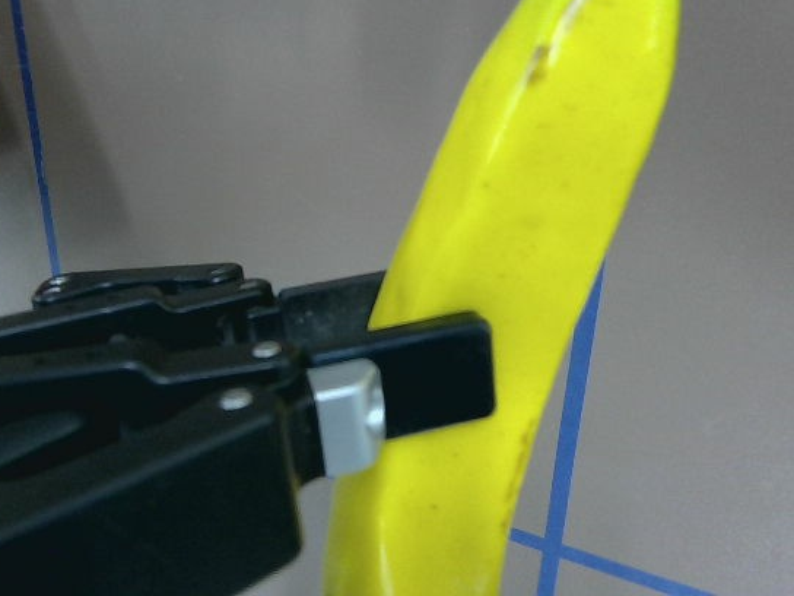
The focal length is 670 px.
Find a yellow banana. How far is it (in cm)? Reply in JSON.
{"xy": [548, 142], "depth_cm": 10.7}
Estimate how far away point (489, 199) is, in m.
0.109
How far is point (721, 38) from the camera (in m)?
0.285
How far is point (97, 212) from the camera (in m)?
0.493
